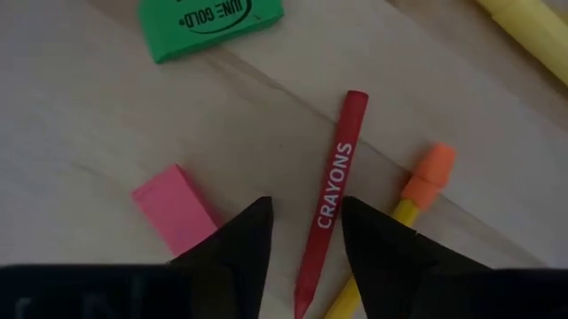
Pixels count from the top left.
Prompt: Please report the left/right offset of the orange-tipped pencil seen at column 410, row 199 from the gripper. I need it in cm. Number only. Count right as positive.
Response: +3.5

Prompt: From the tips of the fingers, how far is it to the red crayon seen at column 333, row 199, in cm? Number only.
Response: 1.1

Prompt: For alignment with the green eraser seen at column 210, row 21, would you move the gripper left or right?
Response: left

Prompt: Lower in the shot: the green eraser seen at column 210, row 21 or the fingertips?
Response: the fingertips

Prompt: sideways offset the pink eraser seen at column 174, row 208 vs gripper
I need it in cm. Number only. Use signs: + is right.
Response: -5.0

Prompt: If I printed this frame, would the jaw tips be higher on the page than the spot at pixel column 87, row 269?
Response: yes

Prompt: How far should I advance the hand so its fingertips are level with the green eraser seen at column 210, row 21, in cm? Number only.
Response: 0.9

